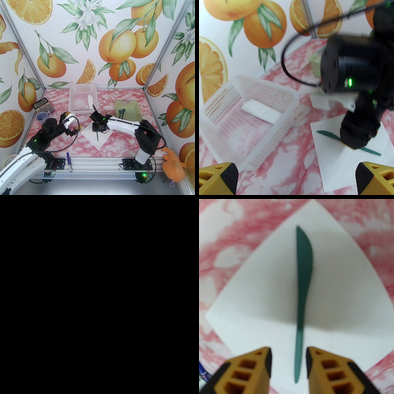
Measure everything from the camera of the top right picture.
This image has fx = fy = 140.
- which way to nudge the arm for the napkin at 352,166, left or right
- Right.
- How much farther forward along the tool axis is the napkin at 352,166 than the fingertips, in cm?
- Approximately 11.4 centimetres.
